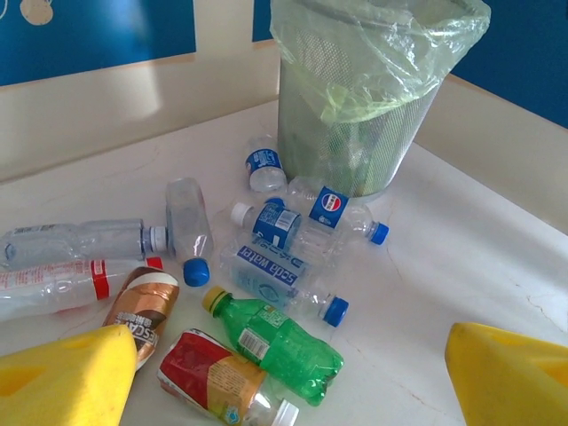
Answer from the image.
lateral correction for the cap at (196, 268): left
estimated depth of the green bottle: 34.2 cm
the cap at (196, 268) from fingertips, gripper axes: 10.7 cm to the left, 16.6 cm down, 27.2 cm forward
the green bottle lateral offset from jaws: 2.2 cm to the left
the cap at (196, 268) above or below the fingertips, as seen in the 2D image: above
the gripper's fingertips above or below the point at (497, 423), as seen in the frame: above
